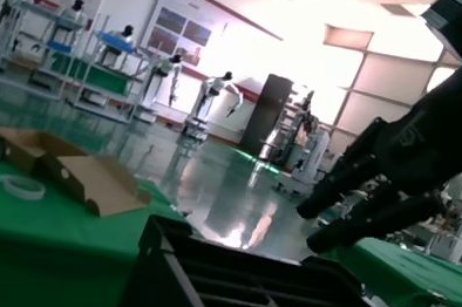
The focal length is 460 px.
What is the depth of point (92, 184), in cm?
112.4
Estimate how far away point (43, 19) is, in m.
6.791
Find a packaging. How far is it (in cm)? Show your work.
Position in the image: (101, 183)
Edge pixels: (6, 128), (142, 207)
Apparent span = sqrt((142 - 6)**2 + (207 - 128)**2) = 157 px
True span ~ 42.6 cm
Distance = focal length * true span / apparent span = 460 * 42.6 / 157 = 124.8 cm
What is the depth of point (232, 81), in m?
8.431
